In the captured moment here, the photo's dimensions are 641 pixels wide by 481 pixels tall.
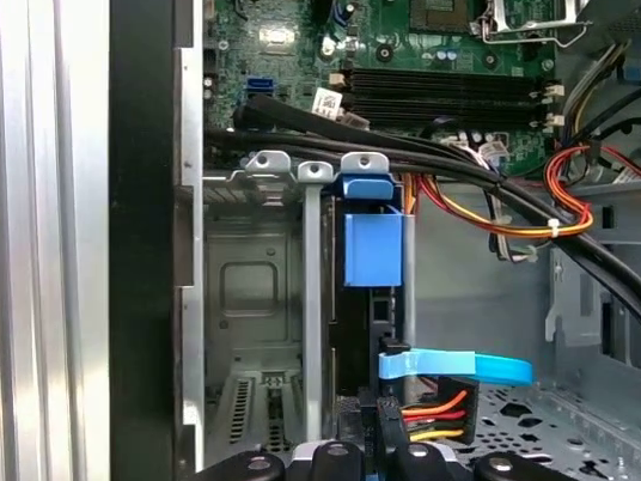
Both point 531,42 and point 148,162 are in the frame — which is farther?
point 531,42

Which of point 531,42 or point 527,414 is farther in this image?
point 531,42

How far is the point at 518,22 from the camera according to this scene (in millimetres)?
320

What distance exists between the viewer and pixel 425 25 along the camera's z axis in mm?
315

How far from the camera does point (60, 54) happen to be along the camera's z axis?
0.145 metres

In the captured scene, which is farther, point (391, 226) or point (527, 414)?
point (527, 414)

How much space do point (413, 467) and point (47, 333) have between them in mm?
114

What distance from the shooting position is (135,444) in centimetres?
14.9

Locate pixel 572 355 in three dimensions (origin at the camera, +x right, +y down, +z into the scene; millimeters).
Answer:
(175, 80, 321)

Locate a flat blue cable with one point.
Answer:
(455, 363)

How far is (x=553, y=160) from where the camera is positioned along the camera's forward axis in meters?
0.299

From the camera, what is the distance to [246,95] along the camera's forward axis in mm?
302

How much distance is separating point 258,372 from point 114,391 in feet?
0.599

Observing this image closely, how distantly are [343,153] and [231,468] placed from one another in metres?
0.166

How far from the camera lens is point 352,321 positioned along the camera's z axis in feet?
0.588

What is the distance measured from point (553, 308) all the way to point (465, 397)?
0.140 metres

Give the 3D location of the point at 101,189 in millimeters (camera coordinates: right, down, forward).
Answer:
(-67, -16, 146)

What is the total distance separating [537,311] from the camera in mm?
351

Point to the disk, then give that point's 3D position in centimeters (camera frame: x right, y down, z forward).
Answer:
(371, 333), at (1.9, 3.5, 17.8)
